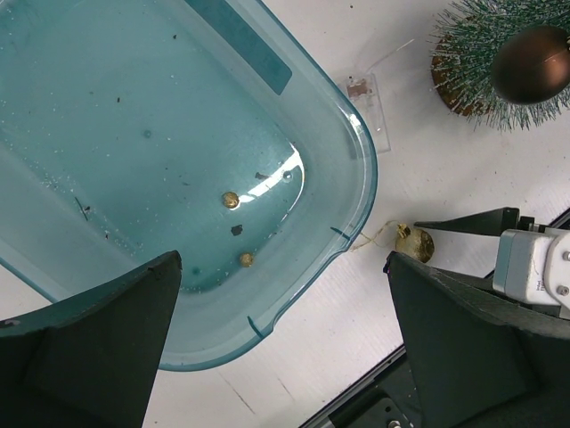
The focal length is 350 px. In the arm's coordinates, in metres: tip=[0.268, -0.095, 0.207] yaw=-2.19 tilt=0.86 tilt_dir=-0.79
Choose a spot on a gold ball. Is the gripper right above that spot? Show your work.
Gold ball: pixel (230, 198)
Where the gripper would land: (247, 229)
Offset right in the image: about -0.016 m
Offset up in the image: about 0.030 m
Image right, in the arm's axes = (cos(yaw), sin(yaw)) = (cos(-2.19), sin(-2.19)) = (-0.580, -0.814)
Image up, in the arm's axes = (-sin(yaw), cos(yaw)) = (0.814, -0.580)
Move = offset right * image right + offset up * image up = -0.016 * (-0.580, -0.814) + 0.030 * (0.814, -0.580) = (0.034, -0.004) m
New position = tip + move = (0.268, -0.095) + (0.034, -0.004) = (0.302, -0.099) m
Length of the move = sqrt(0.034^2 + (-0.004)^2) = 0.034 m
Lined up (within 0.02 m)? 0.034 >= 0.02, so no
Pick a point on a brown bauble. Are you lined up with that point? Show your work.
Brown bauble: pixel (531, 64)
Where the gripper would land: (247, 229)
Offset right in the image: about 0.161 m
Offset up in the image: about 0.109 m
Image right, in the arm's axes = (cos(yaw), sin(yaw)) = (cos(-2.19), sin(-2.19)) = (-0.580, -0.814)
Image up, in the arm's axes = (-sin(yaw), cos(yaw)) = (0.814, -0.580)
Move = offset right * image right + offset up * image up = 0.161 * (-0.580, -0.814) + 0.109 * (0.814, -0.580) = (-0.005, -0.194) m
New position = tip + move = (0.268, -0.095) + (-0.005, -0.194) = (0.263, -0.289) m
Length of the move = sqrt((-0.005)^2 + (-0.194)^2) = 0.194 m
Lined up (within 0.02 m)? 0.194 >= 0.02, so no
